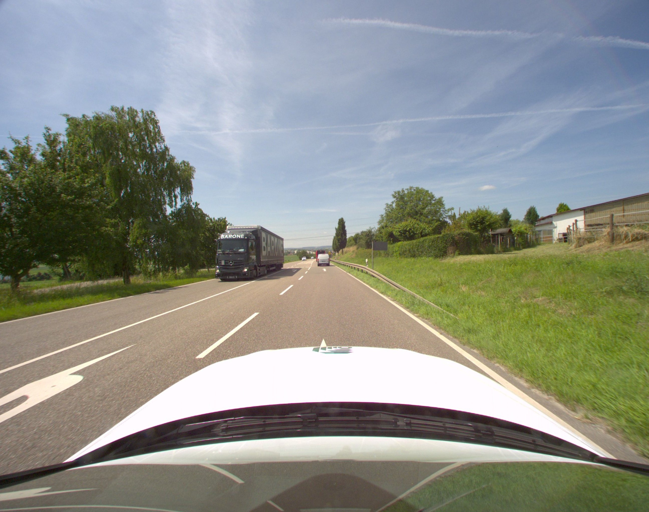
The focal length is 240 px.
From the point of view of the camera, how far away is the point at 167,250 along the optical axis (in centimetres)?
1825

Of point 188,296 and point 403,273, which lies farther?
point 403,273

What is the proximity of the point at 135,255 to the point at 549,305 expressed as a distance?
914 inches

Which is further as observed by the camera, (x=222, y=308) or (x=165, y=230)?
(x=165, y=230)

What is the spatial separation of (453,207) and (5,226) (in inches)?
1880

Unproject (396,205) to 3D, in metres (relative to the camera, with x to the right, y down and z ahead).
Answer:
(12.02, -8.67, 43.10)

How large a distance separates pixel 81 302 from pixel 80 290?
310 cm

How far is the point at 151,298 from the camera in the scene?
1007 centimetres

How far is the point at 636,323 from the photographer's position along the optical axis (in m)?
3.63

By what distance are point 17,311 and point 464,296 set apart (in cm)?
1299

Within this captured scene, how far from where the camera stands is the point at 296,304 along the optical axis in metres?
7.74

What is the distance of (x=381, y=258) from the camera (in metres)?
27.5

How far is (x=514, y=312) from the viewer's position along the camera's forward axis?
5.16m

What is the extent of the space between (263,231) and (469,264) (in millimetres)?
15229

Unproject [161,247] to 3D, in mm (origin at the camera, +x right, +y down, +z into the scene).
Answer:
(-12534, -550, 18125)

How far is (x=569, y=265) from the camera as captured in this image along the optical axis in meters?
6.34

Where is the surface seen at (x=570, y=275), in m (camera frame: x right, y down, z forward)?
(5.72, 0.49, 5.76)

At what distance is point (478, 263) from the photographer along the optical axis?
10.0 metres

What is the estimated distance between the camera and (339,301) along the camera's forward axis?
26.7 ft

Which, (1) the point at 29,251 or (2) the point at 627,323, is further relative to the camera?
(1) the point at 29,251

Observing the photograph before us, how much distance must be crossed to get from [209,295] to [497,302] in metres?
10.2

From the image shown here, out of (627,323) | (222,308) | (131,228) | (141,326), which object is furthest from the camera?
(131,228)

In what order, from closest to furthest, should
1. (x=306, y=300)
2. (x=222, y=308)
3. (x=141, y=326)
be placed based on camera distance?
(x=141, y=326) → (x=222, y=308) → (x=306, y=300)
